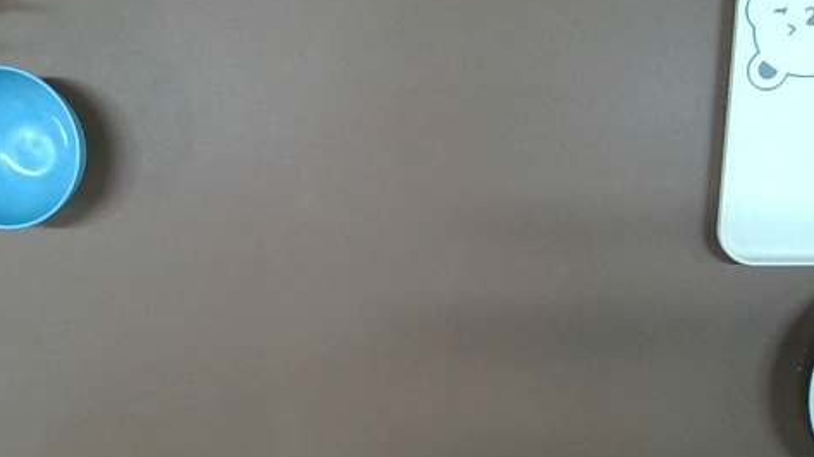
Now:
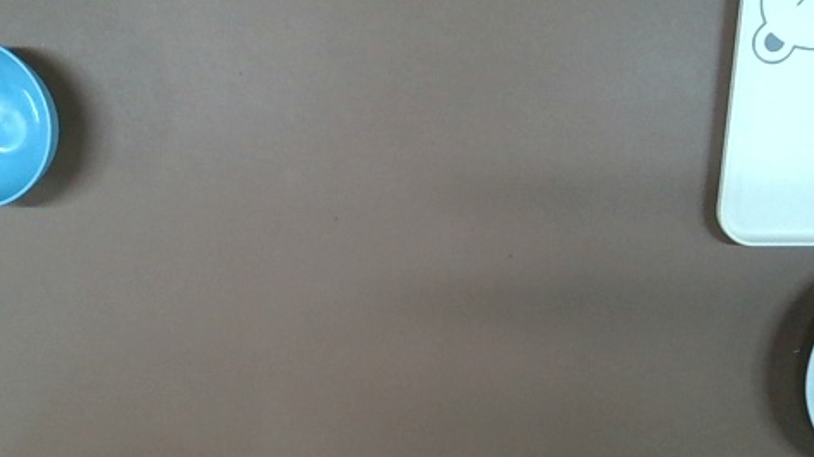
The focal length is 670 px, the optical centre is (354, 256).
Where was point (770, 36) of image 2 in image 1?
[763, 65]
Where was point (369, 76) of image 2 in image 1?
[381, 103]
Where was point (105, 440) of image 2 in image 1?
[124, 455]
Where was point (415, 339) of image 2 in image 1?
[426, 356]
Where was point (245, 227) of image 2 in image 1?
[262, 247]
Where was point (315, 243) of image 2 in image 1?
[329, 262]
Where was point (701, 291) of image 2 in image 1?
[703, 309]
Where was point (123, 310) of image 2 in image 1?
[143, 327]
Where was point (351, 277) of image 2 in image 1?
[364, 295]
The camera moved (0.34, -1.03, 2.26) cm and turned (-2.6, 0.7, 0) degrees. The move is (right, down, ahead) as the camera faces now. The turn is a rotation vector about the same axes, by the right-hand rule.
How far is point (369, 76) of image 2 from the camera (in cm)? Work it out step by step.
Same point in image 1: (381, 103)
Lens distortion: small
With the camera's turn undone = (381, 103) rotated by (2.6, -0.7, 0) degrees = (373, 71)
Disparity in y = 71 - 76 = -5 px, too small to triangulate
Depth by eye ≈ 56.0 cm
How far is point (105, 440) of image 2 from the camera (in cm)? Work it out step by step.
Same point in image 1: (124, 455)
Lens distortion: small
With the camera's turn undone = (124, 455) rotated by (2.6, -0.7, 0) degrees = (118, 423)
Disparity in y = 423 - 440 = -17 px
Pixels from centre = 423 - 256 = 167 px
Depth = (focal length · move down - pixels from centre · move ahead) / disparity = (670 · (-1.03) - 167 · 2.26) / (-17) = (-690.1 - 377.42) / (-17) = -1067.52 / (-17) = 62.8 cm
